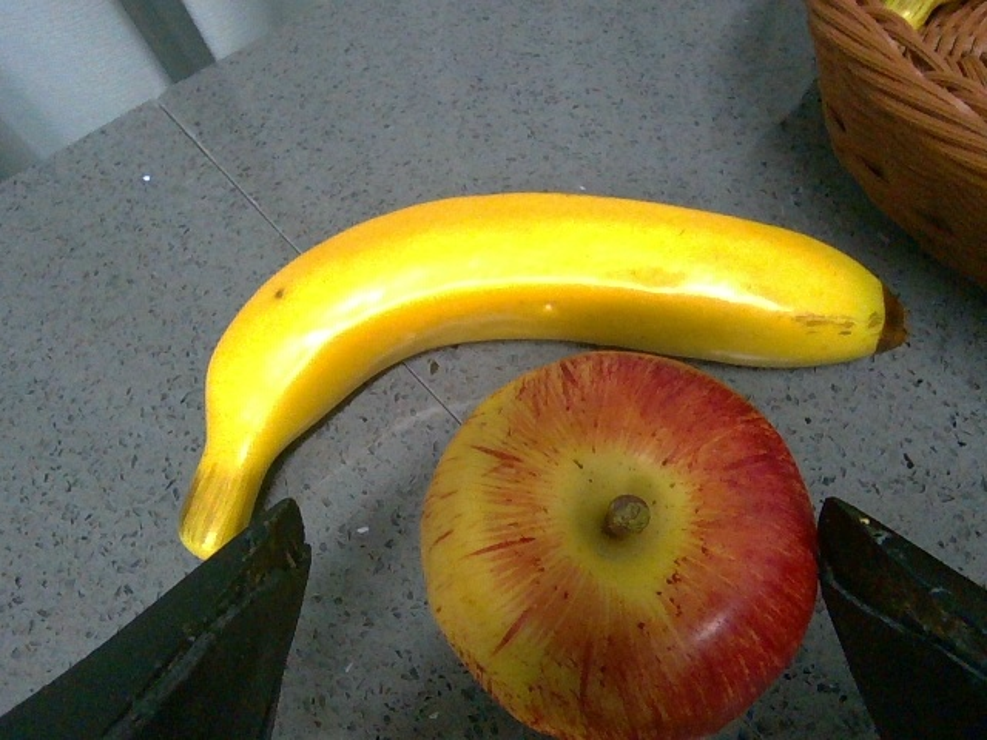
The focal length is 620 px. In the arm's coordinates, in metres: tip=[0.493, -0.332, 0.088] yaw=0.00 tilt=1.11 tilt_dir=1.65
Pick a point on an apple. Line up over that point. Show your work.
Apple: at (619, 523)
Spot straight below the gripper: (547, 508)
Gap right in the picture ≈ 0.010 m
Gap up in the picture ≈ -0.007 m
Picture right, in the arm's axes = (cos(yaw), sin(yaw)) = (cos(0.00), sin(0.00)) = (1.000, 0.000)
Picture up, in the arm's axes = (-sin(yaw), cos(yaw)) = (0.000, 1.000)
Move = gap right × picture right + gap up × picture up = 0.010 × (1.000, 0.000) + (-0.007) × (0.000, 1.000) = (0.010, -0.007) m
Goal = tip + move = (0.493, -0.332) + (0.010, -0.007) = (0.503, -0.339) m
Length of the move = √(0.010² + (-0.007)²) = 0.012 m
Lined up already (within 0.02 m)? 0.012 < 0.02, so yes
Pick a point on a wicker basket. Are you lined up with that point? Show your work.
Wicker basket: at (902, 88)
Spot straight below the gripper: (547, 508)
Gap right in the picture ≈ 0.083 m
Gap up in the picture ≈ 0.093 m
Picture right, in the arm's axes = (cos(yaw), sin(yaw)) = (cos(0.00), sin(0.00)) = (1.000, 0.000)
Picture up, in the arm's axes = (-sin(yaw), cos(yaw)) = (0.000, 1.000)
Move = gap right × picture right + gap up × picture up = 0.083 × (1.000, 0.000) + 0.093 × (0.000, 1.000) = (0.083, 0.093) m
Goal = tip + move = (0.493, -0.332) + (0.083, 0.093) = (0.576, -0.239) m
Length of the move = √(0.083² + 0.093²) = 0.125 m
Lined up (within 0.02 m)? 0.125 ≥ 0.02, so no
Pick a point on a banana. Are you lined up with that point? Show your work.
Banana: at (656, 278)
Spot straight below the gripper: (547, 508)
Gap right in the picture ≈ 0.028 m
Gap up in the picture ≈ 0.068 m
Picture right, in the arm's axes = (cos(yaw), sin(yaw)) = (cos(0.00), sin(0.00)) = (1.000, 0.000)
Picture up, in the arm's axes = (-sin(yaw), cos(yaw)) = (0.000, 1.000)
Move = gap right × picture right + gap up × picture up = 0.028 × (1.000, 0.000) + 0.068 × (0.000, 1.000) = (0.028, 0.068) m
Goal = tip + move = (0.493, -0.332) + (0.028, 0.068) = (0.521, -0.264) m
Length of the move = √(0.028² + 0.068²) = 0.074 m
Lined up (within 0.02 m)? 0.074 ≥ 0.02, so no
